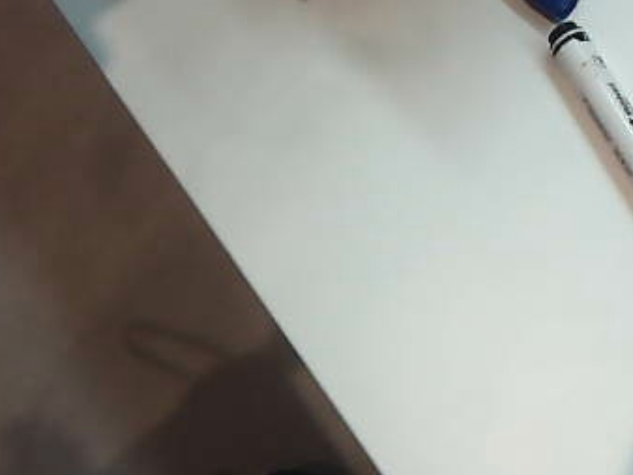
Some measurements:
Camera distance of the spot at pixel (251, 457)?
about 1.22 m
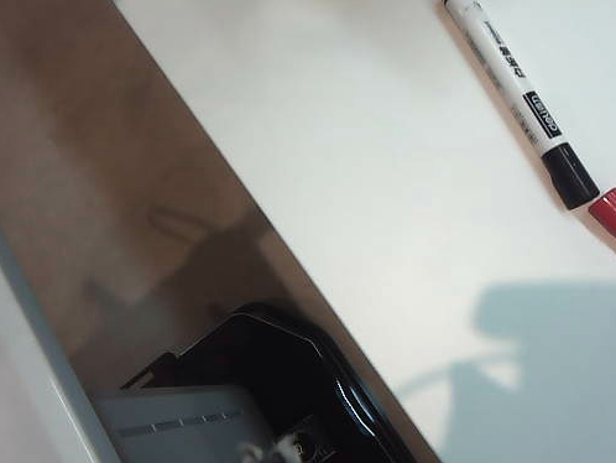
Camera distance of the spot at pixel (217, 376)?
about 1.04 m
